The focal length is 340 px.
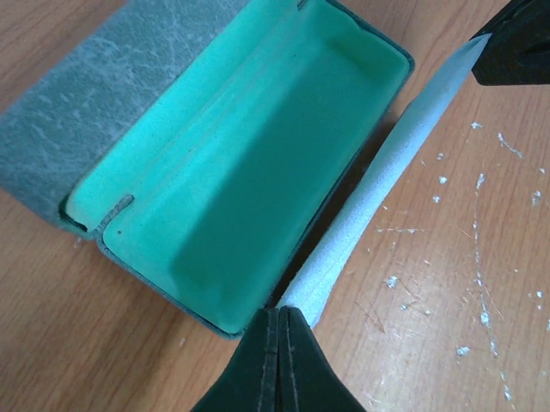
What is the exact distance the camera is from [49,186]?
0.06 m

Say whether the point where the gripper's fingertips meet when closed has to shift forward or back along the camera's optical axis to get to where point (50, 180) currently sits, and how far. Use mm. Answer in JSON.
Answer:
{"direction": "back", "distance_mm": 37}

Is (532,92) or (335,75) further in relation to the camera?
(532,92)

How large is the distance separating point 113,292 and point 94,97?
9.0 centimetres

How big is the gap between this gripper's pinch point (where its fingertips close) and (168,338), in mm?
56

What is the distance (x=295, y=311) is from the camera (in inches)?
3.47

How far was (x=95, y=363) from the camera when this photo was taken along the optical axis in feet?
0.40

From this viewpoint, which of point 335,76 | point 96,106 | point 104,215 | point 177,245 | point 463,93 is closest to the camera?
point 96,106

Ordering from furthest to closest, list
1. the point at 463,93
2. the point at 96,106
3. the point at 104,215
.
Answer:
the point at 463,93
the point at 104,215
the point at 96,106

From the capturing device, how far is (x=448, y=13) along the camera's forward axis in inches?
8.40

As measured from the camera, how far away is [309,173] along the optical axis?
0.520 ft

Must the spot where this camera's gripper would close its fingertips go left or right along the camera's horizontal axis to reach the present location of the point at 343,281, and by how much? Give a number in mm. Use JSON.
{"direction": "right", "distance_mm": 31}

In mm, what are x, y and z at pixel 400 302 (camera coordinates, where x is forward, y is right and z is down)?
(155, 60, 44)

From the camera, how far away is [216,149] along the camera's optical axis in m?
0.15

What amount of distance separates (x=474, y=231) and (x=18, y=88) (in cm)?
22.5

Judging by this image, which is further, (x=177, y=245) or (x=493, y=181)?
(x=493, y=181)

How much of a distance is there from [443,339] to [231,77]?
0.506 feet

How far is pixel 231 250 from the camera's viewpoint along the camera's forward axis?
0.14 meters

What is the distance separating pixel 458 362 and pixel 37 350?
0.17 metres

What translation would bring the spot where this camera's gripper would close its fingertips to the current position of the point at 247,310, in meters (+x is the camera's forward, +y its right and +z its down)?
(0.036, -0.011, 0.005)

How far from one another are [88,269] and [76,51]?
92 millimetres

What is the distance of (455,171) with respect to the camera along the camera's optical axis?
182mm

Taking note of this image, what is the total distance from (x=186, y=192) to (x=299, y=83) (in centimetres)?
8.1

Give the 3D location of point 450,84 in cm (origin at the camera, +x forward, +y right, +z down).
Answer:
(11.9, 6.4, -4.4)

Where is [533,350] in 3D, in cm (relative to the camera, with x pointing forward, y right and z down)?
(16.5, 12.9, 7.1)

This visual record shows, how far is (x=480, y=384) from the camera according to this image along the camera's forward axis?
0.505 feet
